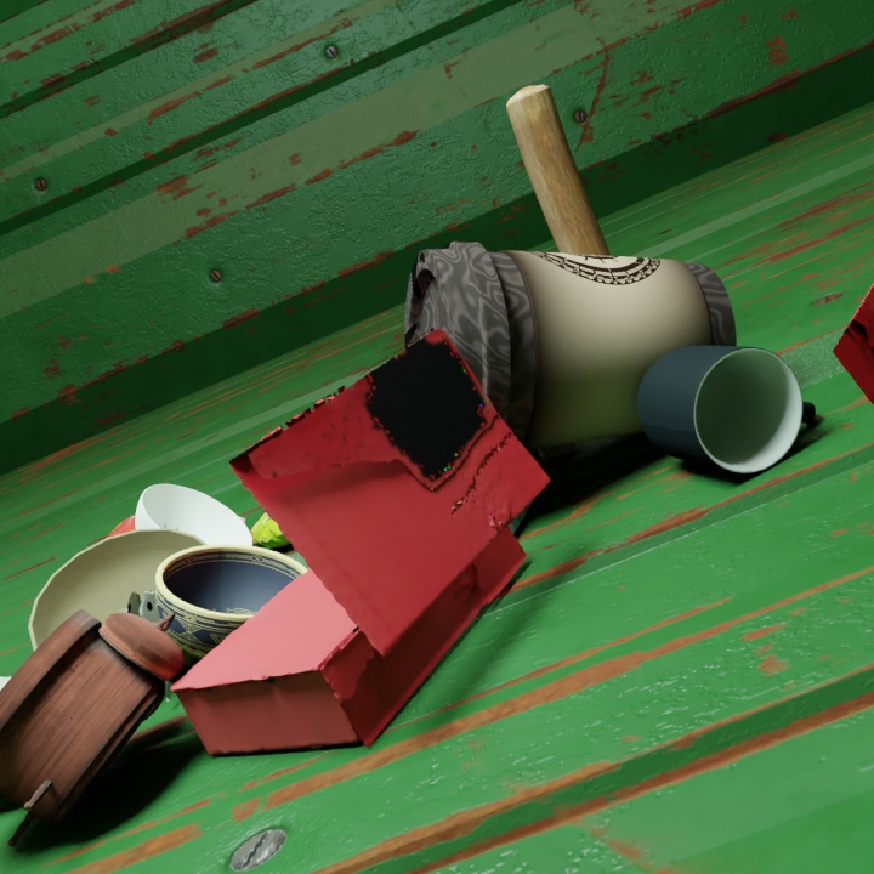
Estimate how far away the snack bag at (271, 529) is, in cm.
115.0
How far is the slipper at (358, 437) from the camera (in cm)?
113.3
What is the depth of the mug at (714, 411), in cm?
78.9
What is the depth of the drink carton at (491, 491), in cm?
87.8
